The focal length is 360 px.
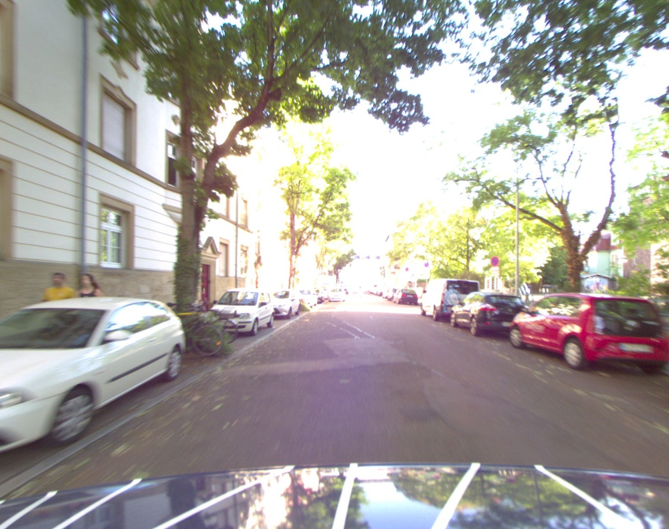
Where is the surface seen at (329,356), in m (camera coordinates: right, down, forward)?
(-0.09, 2.15, 8.30)

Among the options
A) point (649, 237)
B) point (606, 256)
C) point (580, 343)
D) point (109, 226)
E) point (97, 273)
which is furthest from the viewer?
point (606, 256)

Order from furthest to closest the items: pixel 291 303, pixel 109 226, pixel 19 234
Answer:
pixel 291 303, pixel 109 226, pixel 19 234

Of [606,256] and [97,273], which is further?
[606,256]

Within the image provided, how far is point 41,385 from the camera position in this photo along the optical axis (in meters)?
3.62

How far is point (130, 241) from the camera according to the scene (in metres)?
11.4

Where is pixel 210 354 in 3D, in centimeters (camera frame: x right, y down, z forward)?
(-272, 201, 810)

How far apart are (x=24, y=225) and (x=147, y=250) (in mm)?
4441

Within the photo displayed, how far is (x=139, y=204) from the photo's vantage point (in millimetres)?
11820

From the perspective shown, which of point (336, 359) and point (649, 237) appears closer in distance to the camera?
point (336, 359)

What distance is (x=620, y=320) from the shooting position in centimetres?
712

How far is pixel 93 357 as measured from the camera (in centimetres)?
438

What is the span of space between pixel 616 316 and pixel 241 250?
18878mm

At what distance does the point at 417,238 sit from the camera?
3456cm

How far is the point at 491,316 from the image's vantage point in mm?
10632

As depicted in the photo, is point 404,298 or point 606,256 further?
point 606,256

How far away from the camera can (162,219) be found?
13227 millimetres

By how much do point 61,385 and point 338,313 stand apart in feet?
58.1

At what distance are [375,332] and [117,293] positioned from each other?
8.02 meters

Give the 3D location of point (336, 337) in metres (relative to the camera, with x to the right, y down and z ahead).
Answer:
(0.09, 2.35, 11.49)

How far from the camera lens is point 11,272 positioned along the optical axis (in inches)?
294

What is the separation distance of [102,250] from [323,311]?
14.2 metres

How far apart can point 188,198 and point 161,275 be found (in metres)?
5.46
